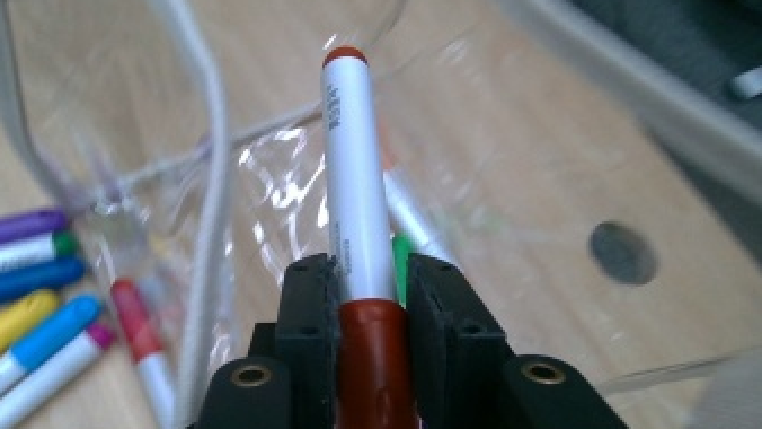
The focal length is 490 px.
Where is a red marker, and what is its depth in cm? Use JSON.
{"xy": [140, 333], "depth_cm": 25.5}
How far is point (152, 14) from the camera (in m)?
0.347
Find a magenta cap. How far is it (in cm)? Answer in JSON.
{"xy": [1, 231], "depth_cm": 26.2}
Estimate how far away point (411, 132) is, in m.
0.338
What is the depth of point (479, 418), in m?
0.076
